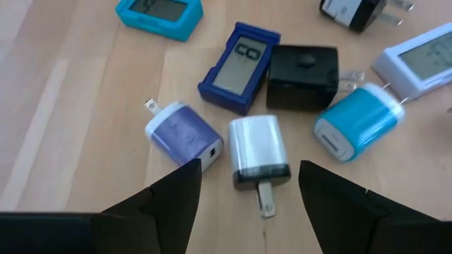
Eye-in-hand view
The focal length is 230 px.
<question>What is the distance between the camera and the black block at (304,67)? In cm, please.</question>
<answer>13.1 centimeters</answer>
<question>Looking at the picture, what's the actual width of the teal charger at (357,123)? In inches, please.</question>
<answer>1.1 inches</answer>
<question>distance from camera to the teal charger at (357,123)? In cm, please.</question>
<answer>11.8 centimeters</answer>
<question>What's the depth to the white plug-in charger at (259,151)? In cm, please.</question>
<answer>11.5 centimeters</answer>
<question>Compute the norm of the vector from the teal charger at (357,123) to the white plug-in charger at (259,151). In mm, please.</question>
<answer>53 millimeters</answer>
